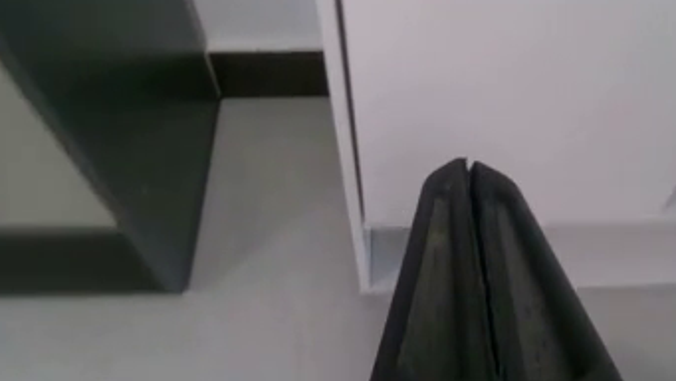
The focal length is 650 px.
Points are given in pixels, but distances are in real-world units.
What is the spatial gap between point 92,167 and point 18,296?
23.1cm

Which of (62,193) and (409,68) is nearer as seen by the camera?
(409,68)

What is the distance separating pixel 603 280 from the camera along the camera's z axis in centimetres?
54.0

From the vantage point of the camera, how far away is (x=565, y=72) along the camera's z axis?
1.091 feet

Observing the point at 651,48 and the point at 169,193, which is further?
the point at 169,193

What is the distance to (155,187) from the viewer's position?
0.525 metres

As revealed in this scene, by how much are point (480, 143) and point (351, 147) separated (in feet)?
0.254

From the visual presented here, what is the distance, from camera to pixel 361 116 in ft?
1.209

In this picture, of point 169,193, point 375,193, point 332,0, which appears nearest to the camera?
point 332,0

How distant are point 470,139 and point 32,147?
0.850 feet

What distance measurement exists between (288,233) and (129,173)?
17.5 centimetres

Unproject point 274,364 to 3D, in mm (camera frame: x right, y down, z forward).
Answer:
(-52, 145, 550)

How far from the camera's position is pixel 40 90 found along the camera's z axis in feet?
1.224

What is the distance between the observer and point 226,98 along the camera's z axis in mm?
708

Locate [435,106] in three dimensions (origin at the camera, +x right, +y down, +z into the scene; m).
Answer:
(0.054, -0.046, 0.359)

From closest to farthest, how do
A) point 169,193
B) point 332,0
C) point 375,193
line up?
point 332,0 → point 375,193 → point 169,193

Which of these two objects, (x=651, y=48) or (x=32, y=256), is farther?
(x=32, y=256)

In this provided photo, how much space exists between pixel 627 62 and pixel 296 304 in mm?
354

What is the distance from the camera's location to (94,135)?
42.9cm

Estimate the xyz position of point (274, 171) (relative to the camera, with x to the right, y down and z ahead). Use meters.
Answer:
(-0.061, -0.018, 0.652)

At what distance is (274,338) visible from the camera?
0.562m

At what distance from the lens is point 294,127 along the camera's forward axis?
67.8 centimetres

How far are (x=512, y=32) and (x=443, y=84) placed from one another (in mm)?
48
